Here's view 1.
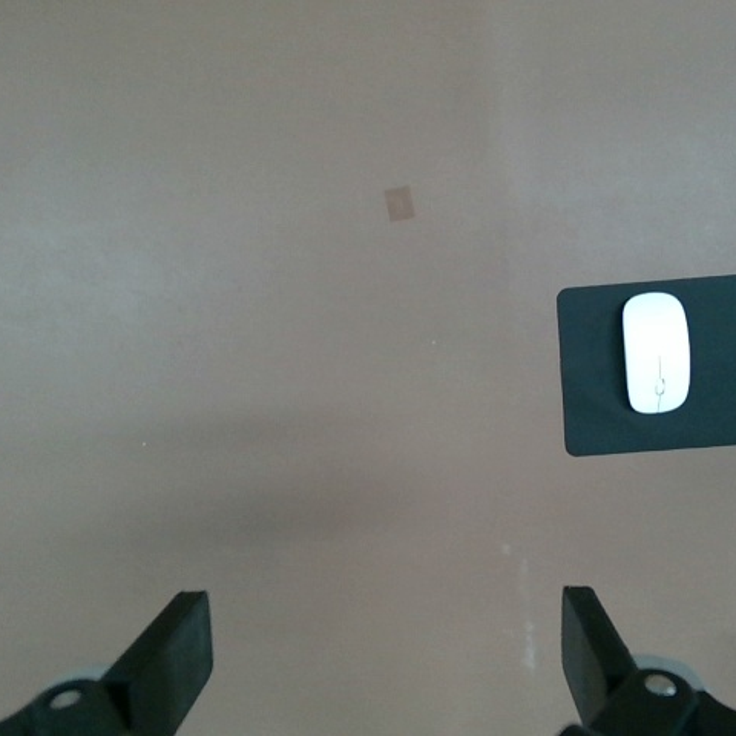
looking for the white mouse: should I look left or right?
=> right
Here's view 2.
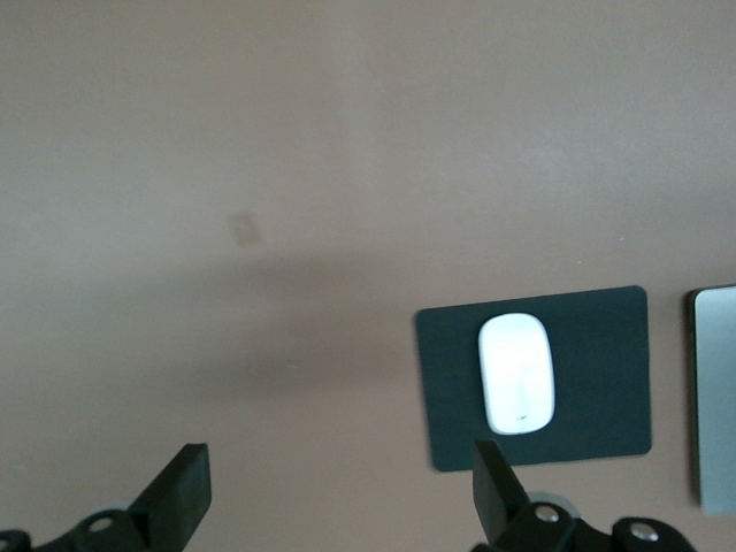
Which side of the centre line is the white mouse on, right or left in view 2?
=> right
